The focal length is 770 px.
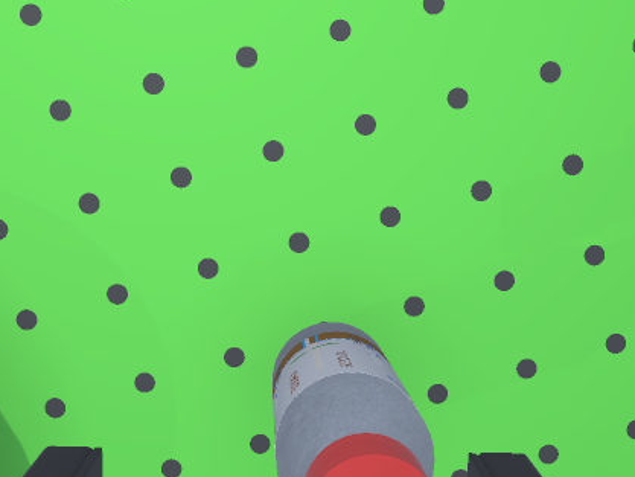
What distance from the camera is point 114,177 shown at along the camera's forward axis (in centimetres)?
26.4

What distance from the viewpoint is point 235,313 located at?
27.2 centimetres

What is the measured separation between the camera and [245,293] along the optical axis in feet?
0.891

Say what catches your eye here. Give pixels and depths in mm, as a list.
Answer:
- bottle (354,454): 172 mm

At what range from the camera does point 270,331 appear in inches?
10.77

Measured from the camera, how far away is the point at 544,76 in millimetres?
270

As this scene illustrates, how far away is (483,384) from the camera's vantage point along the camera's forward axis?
0.282m

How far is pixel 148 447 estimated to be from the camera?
27.5cm

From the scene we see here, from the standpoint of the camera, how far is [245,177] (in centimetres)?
26.7
